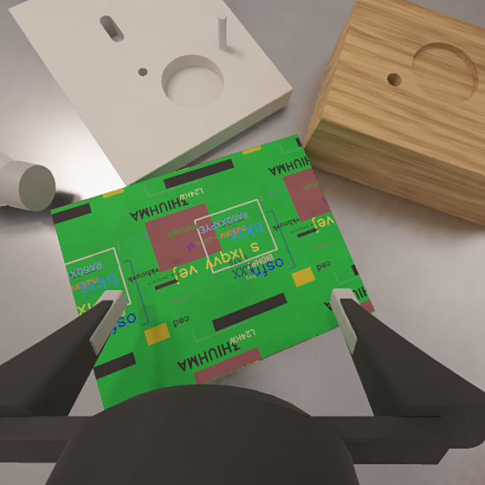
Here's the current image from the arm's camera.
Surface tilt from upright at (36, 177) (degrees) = 0 deg
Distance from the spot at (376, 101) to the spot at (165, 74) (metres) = 0.16 m
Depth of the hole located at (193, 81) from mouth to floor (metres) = 0.01 m
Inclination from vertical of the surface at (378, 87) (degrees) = 90 deg
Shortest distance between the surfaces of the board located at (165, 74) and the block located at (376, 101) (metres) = 0.02 m
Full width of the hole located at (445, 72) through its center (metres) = 0.05 m
